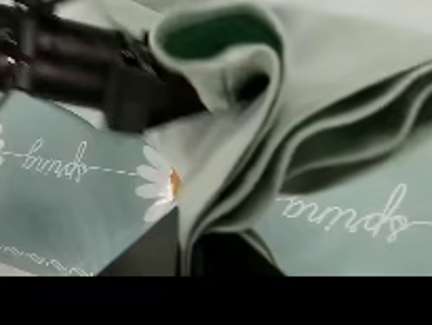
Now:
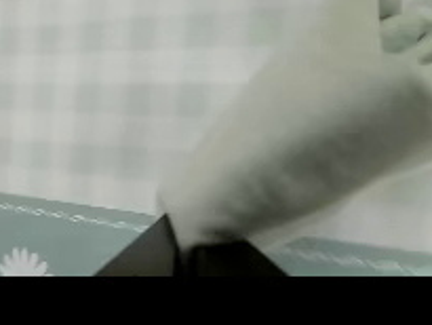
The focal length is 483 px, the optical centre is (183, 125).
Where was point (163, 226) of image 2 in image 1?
on the gripper
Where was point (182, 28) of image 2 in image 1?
out of view
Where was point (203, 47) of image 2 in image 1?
out of view
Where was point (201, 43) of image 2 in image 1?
out of view
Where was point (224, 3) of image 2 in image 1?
out of view
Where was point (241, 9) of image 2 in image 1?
out of view
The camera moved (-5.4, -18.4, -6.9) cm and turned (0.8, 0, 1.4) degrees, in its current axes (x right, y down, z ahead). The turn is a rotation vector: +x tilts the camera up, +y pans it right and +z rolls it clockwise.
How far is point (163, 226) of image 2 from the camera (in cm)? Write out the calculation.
In image 1: it moves with the camera, so can't triangulate
Estimated depth ≈ 16.8 cm
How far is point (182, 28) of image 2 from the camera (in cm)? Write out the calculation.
In image 1: out of view, so can't triangulate
Estimated depth ≈ 55.0 cm
